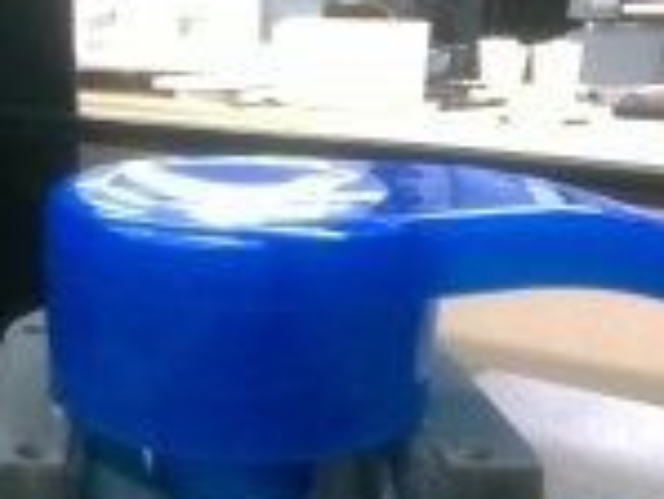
d(the surface at <492, 73>, the surface at <652, 443>):
0.9 metres
depth of the surface at <198, 135>:
1.3 metres
lens-to-surface at <202, 64> distance:
2.0 metres
the surface at <652, 443> z distance from camera:
2.2 metres
greater camera distance (the surface at <492, 73>, the surface at <28, 100>):
the surface at <492, 73>
